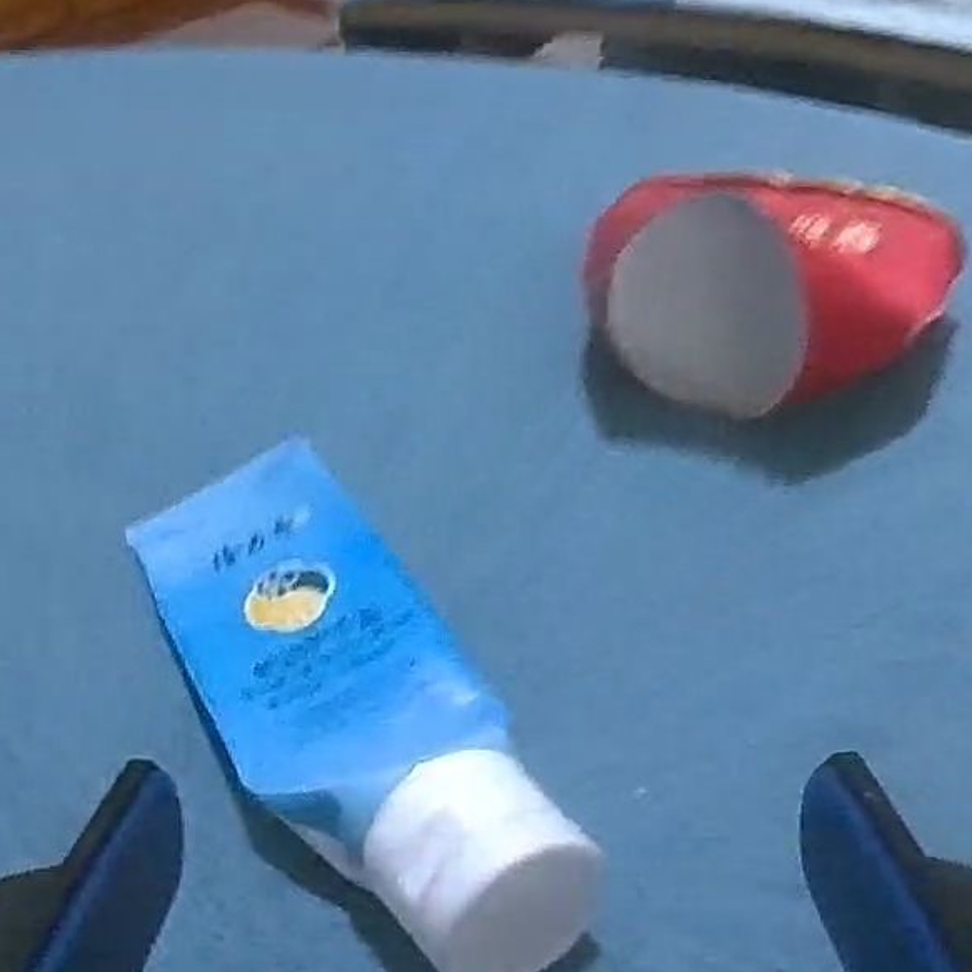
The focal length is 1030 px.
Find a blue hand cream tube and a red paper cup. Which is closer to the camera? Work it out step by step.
Blue hand cream tube: at (345, 706), depth: about 16.3 cm
Red paper cup: at (744, 292), depth: about 20.8 cm
Comparison: 16.3 < 20.8
Closer: blue hand cream tube
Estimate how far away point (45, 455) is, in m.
0.250
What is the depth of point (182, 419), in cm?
25.5
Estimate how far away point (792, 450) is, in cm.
22.3
